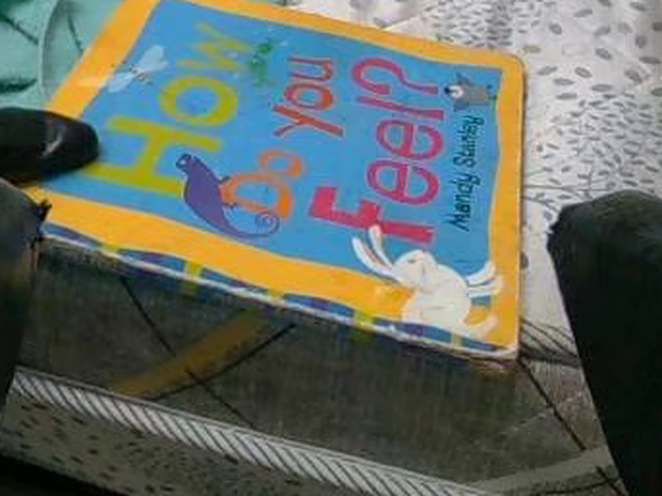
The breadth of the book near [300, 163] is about 0.180 m.
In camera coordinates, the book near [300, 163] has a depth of 0.298 m.
